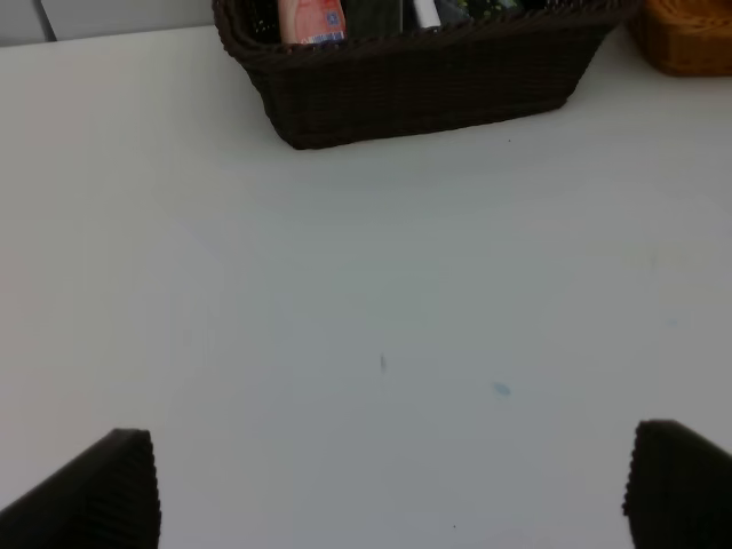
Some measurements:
- Depth of the dark brown basket at 423,85 from the viewer in inches? Leave out the unit.
= 18.4
- From where the camera stands, is point 708,410 or point 386,85 closer?
= point 708,410
- how far away is point 245,446 from the camera in this shot
Give it in inches. Leave out the unit.
= 14.4
- For the log: distance between point 345,238 and the dark brown basket at 423,85 in inches? Leave out the unit.
= 4.6
- Next: point 24,145 or point 550,367, which is closer to the camera?
= point 550,367
- Point 345,238 closer than 40 inches to the lens? Write 1 for yes and 0 for no.
= 1
- Estimate the camera's range to point 380,84. Give it in inches. Leave out the unit.
= 18.1
